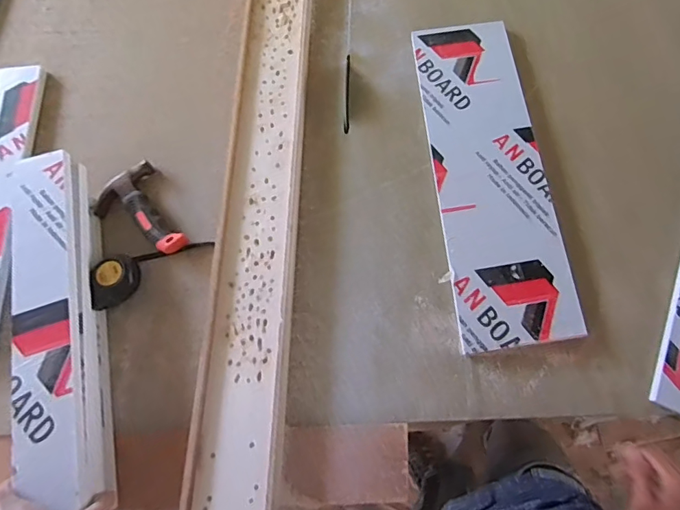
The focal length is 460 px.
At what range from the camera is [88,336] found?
2.278 feet

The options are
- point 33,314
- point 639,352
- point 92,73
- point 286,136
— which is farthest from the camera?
point 92,73

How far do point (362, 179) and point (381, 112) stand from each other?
125mm

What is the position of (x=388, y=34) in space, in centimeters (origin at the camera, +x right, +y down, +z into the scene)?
(8.8, -39.8, 78.8)

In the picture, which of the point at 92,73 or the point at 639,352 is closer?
the point at 639,352

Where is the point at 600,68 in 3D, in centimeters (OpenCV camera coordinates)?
(44.2, -31.5, 69.6)

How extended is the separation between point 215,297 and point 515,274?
0.428 m

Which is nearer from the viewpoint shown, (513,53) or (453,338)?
(453,338)

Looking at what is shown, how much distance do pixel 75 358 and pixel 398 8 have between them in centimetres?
73.2

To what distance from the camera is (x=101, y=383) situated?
700 mm

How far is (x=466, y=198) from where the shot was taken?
2.255ft

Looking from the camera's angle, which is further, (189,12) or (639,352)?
(189,12)

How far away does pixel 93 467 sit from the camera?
2.112ft

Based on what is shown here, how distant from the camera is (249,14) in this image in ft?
2.669

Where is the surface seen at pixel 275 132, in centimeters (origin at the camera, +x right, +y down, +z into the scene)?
(-10.1, -20.1, 75.6)

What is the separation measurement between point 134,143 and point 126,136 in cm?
2.0

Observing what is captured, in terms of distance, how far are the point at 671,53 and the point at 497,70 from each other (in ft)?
0.975

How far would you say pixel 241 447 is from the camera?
65.5 cm

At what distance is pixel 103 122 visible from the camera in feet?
2.714

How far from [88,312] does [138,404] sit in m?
0.141

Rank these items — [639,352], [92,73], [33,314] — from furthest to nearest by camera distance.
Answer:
[92,73] → [33,314] → [639,352]

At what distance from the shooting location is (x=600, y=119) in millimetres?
679

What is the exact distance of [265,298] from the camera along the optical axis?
0.697 m
